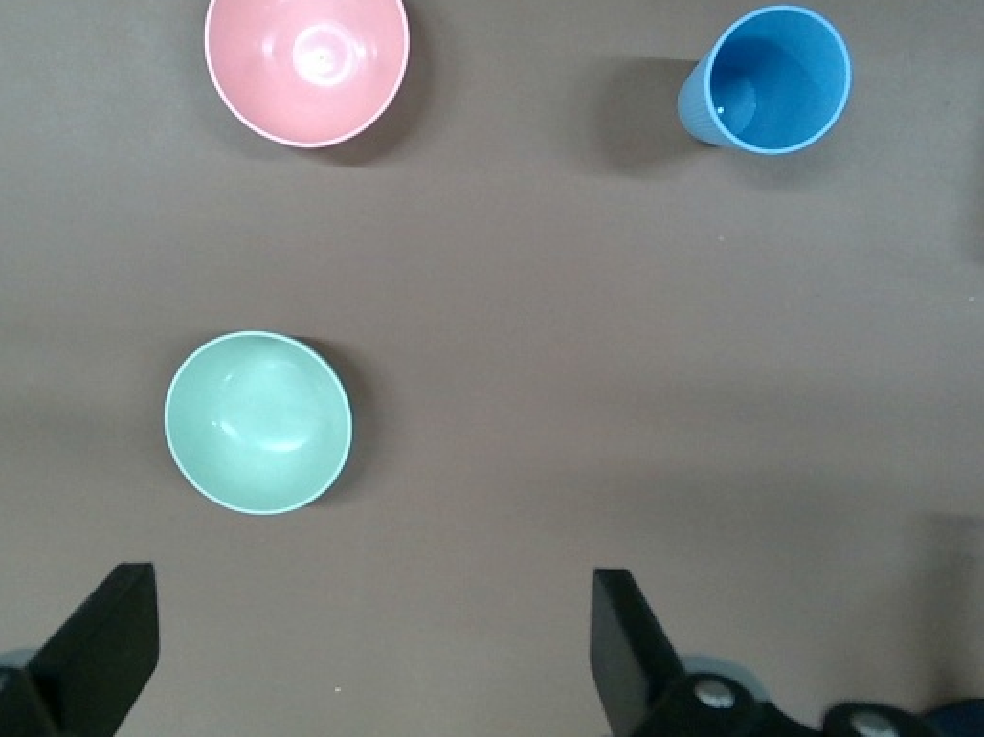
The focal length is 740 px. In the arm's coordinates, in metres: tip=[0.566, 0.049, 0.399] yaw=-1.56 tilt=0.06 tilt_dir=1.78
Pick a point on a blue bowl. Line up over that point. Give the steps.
Blue bowl: at (257, 406)
Where the gripper would land: (442, 325)
Error right in the image ≈ -0.145 m
Error up in the image ≈ -0.062 m
Image right, in the arm's axes = (cos(yaw), sin(yaw)) = (cos(-1.56), sin(-1.56)) = (0.011, -1.000)
Image up, in the arm's axes = (-sin(yaw), cos(yaw)) = (1.000, 0.011)
Move = error right × image right + error up × image up = -0.145 × (0.011, -1.000) + (-0.062) × (1.000, 0.011) = (-0.064, 0.144) m
New position = tip + move = (0.566, 0.049) + (-0.064, 0.144) = (0.502, 0.193) m
Distance to move = √((-0.064)² + 0.144²) = 0.158 m
Lined up already (within 0.02 m)? 0.158 ≥ 0.02, so no
